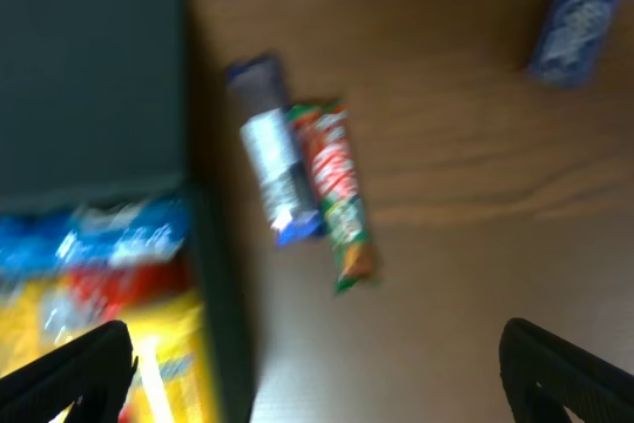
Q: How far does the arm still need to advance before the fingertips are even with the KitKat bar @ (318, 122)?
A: 21.1 centimetres
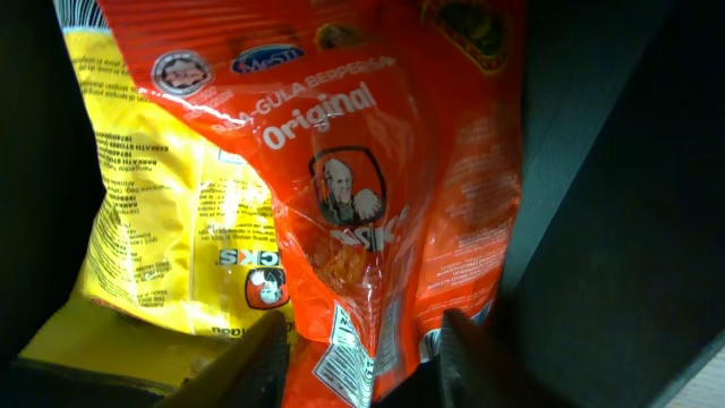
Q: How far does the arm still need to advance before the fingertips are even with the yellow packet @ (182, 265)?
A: 2.9 centimetres
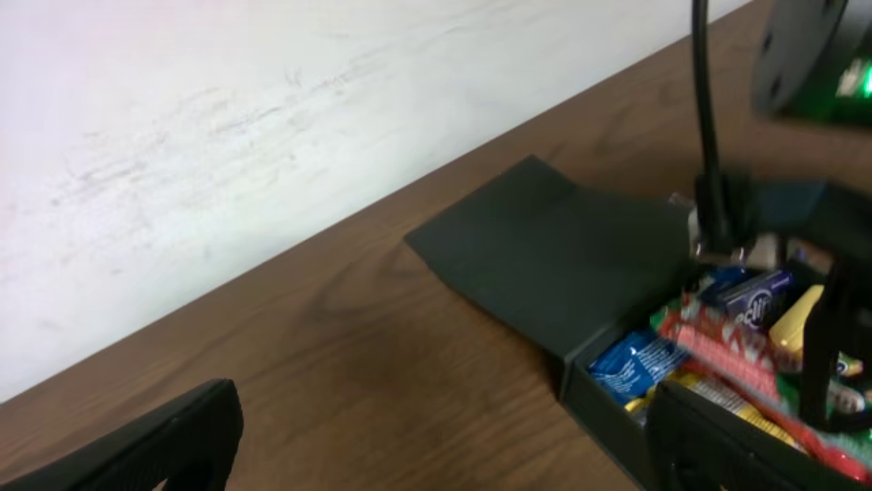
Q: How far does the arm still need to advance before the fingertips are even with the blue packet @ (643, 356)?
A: 19.7 centimetres
